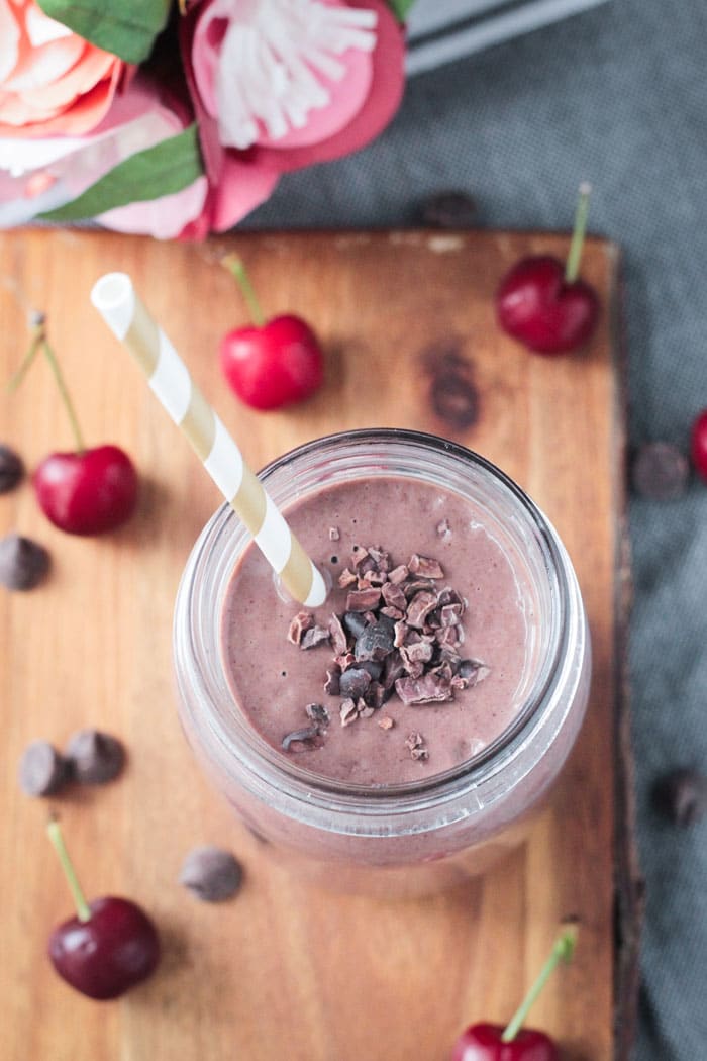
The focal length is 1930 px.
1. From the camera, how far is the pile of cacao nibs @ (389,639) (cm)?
38.2cm
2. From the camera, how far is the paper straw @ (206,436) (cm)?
35.0cm
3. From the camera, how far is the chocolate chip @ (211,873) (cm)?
43.0cm
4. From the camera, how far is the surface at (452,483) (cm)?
39.9cm
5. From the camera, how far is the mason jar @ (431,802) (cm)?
36.1cm
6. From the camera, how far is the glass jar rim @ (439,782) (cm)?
35.8cm
